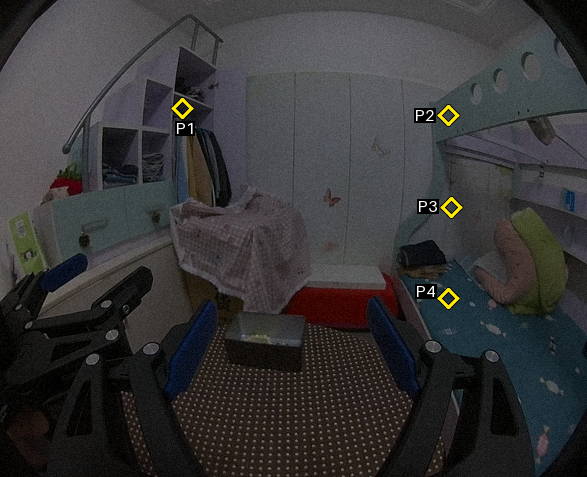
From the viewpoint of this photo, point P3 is 1.41 m away.
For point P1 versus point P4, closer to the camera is point P4.
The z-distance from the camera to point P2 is 0.99 m.
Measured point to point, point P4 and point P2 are 1.13 m apart.
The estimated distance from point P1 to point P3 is 2.11 m.
